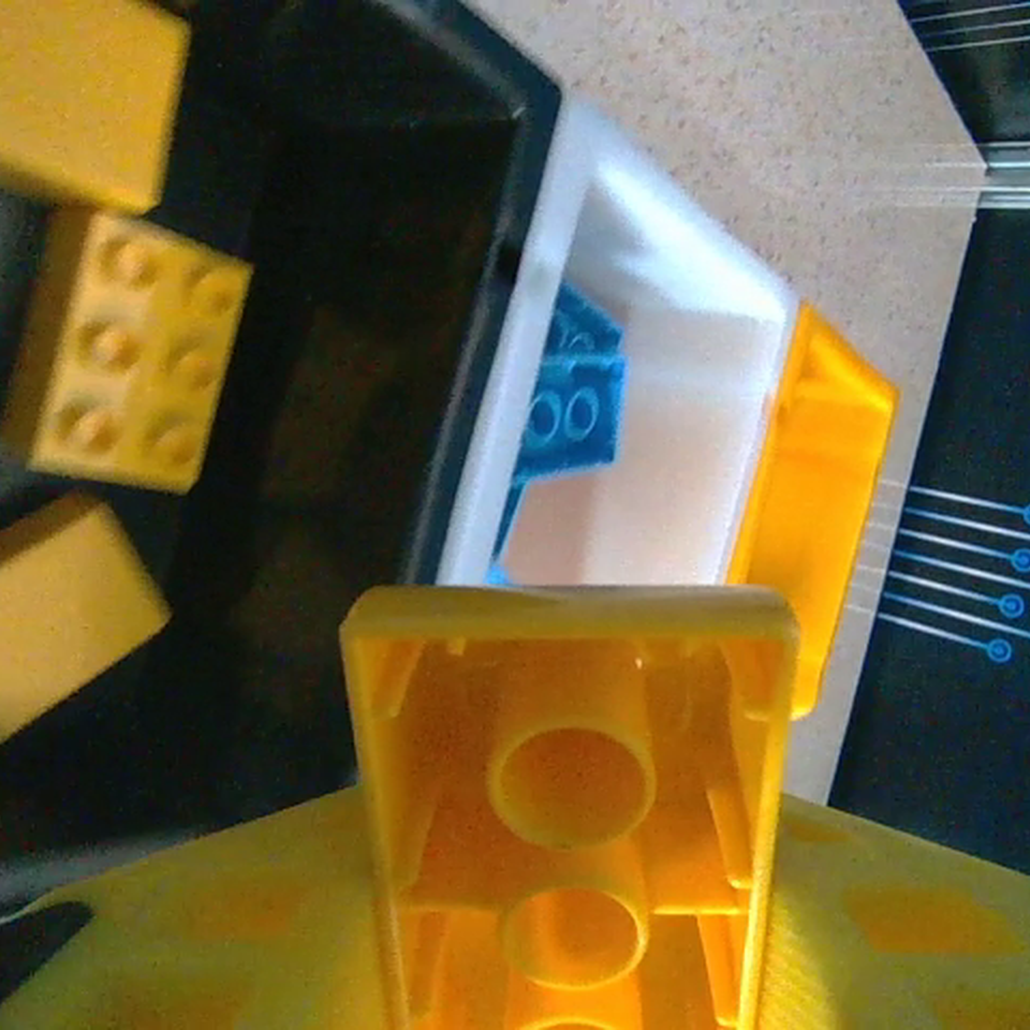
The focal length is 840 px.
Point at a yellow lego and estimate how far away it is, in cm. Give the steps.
Pixel: (134, 320)
Endpoints: (93, 476), (156, 228)
Size in the image = sqrt((156 - 93)**2 + (476 - 228)**2) = 256 px
True size ~ 4.8 cm
Distance = focal length * true size / size in the image = 840 * 4.8 / 256 = 15.8 cm
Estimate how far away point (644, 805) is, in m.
0.07
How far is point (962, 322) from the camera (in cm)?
67.9
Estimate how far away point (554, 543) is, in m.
0.27
